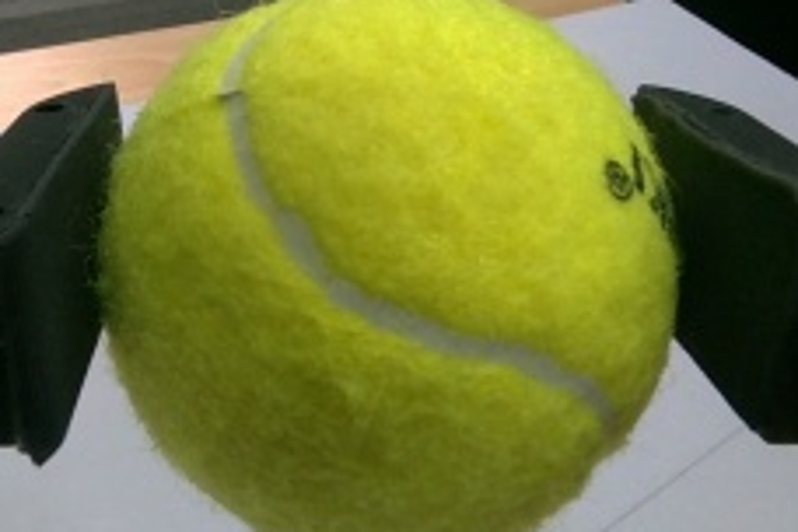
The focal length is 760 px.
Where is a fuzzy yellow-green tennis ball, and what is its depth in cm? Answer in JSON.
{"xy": [390, 264], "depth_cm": 5.9}
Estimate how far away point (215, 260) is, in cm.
6.3
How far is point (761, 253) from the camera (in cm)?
7.9
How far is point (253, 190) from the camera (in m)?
0.062
